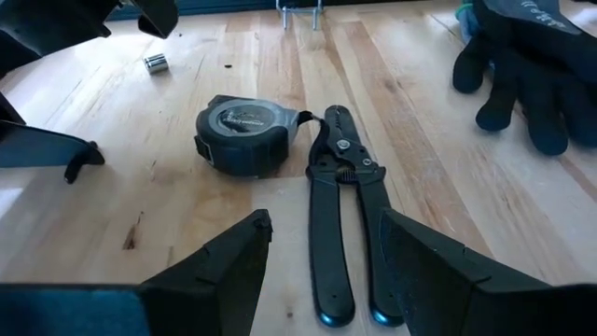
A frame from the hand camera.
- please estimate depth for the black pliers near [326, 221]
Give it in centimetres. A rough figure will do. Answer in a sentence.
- In camera coordinates, the black pliers near [326, 221] has a depth of 17 centimetres.
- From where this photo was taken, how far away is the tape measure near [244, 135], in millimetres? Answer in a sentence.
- The tape measure near [244, 135] is at a depth of 184 millimetres.
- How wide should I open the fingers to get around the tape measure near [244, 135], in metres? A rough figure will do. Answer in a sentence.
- Width-wise, the tape measure near [244, 135] comes in at 0.06 metres.
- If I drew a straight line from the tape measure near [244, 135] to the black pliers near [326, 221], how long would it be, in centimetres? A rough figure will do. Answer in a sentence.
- The actual distance between the tape measure near [244, 135] and the black pliers near [326, 221] is close to 7 centimetres.
